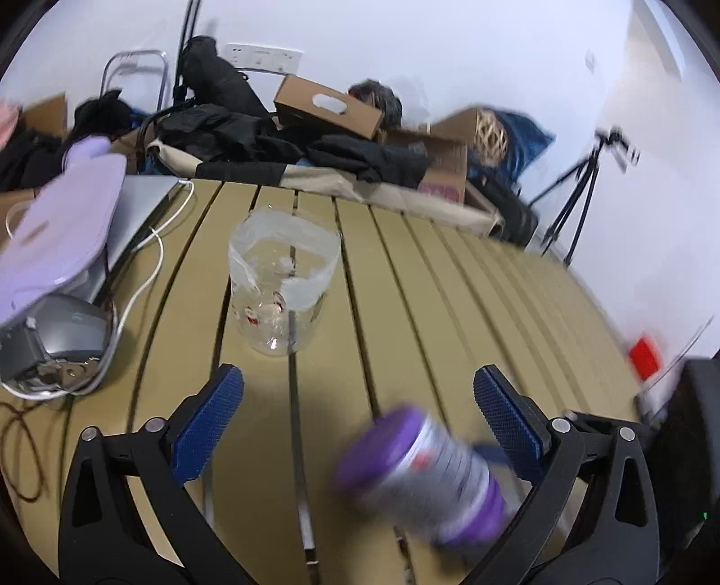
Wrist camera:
Which is closer: the spot at column 416, row 63, the spot at column 324, row 128?
spot at column 324, row 128
The spot at column 405, row 243 to the spot at column 223, row 93, how far in cm? Digits only.
59.4
Which one is less deep in the scene, the spot at column 174, row 213 or the spot at column 223, row 93?
spot at column 174, row 213
